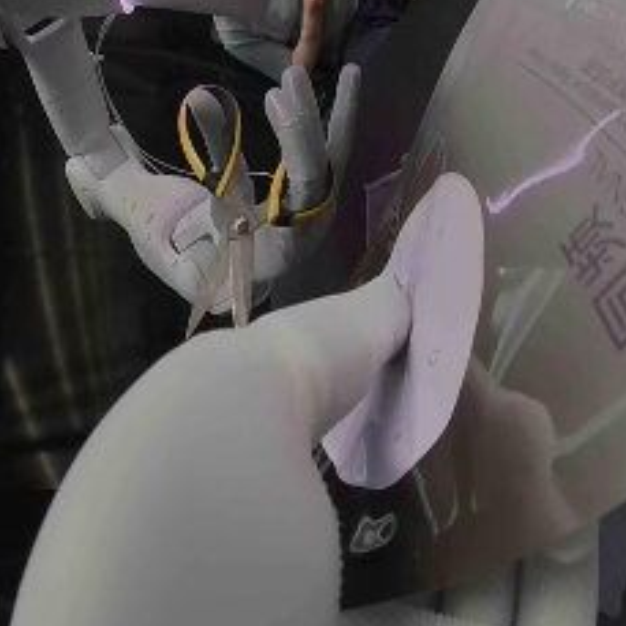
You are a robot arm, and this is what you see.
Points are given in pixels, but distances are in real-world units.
**Question:** how far point (225, 53) from point (53, 50)
Tell me briefly.
**Answer:** Around 38.6 inches, point to point.

**Question:** So how far away from us is point (88, 127) in this picture? Tell me briefly.
**Answer:** Roughly 16.3 inches from the viewpoint.

**Question:** Identify the one closer to the camera: point (97, 118) or point (624, 619). Tell me briefly.
**Answer:** Should be point (624, 619).

**Question:** How distant is point (616, 561) from point (72, 121)? Tell me briefly.
**Answer:** Estimated: 24.4 inches.

**Question:** Point (72, 121) is less than 7.4 inches from camera, true?
**Answer:** no

**Question:** Please compare point (53, 50) and point (225, 53) and say which is nearer to the camera. Tell me briefly.
**Answer:** It's point (53, 50).

